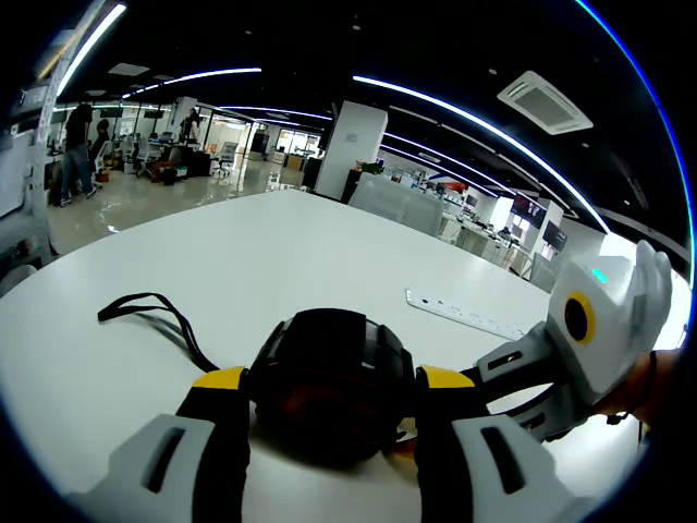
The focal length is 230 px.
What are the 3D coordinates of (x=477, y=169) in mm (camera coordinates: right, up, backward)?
(3677, 2563, -5020)

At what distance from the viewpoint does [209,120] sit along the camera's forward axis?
4242 millimetres

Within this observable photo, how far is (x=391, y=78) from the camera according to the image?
2.84m

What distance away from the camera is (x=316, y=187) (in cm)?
524.4

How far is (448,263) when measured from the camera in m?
0.58

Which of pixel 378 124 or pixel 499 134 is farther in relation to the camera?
pixel 378 124

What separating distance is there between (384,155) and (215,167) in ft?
13.50

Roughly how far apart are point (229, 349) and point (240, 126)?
6.08 metres

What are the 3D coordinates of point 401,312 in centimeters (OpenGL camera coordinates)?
(7.9, -6.3, -29.0)

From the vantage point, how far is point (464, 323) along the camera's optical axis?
0.31 m

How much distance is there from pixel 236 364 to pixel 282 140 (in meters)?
5.78

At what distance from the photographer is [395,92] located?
3.46 metres

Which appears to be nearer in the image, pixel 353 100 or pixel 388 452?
pixel 388 452

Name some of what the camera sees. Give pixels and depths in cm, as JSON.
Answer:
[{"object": "strap", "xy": [187, 336], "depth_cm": 14.1}]

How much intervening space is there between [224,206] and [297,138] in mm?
5300

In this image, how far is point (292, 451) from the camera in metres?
0.10

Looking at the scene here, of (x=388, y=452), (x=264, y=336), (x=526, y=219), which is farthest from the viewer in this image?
(x=526, y=219)

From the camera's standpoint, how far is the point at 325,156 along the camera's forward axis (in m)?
4.94
